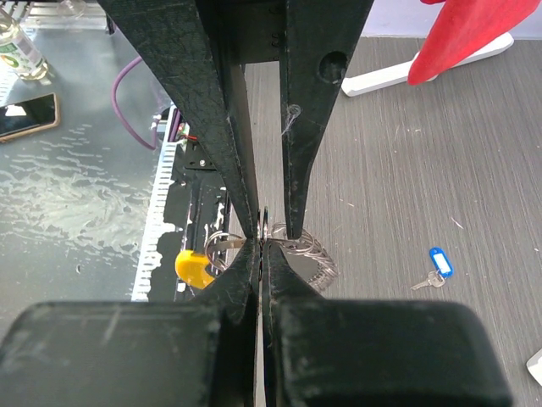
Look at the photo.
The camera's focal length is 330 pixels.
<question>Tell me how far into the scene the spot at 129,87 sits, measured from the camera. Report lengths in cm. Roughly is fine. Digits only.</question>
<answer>67</answer>
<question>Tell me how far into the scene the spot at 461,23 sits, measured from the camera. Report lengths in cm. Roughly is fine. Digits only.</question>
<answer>39</answer>
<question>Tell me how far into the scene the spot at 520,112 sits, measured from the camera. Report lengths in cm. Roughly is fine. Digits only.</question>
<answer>62</answer>
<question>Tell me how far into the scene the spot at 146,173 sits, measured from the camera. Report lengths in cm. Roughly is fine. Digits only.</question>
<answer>59</answer>
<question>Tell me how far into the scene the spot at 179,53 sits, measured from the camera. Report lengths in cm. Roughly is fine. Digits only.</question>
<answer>9</answer>
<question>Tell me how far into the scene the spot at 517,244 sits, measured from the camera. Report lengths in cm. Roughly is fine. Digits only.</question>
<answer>52</answer>
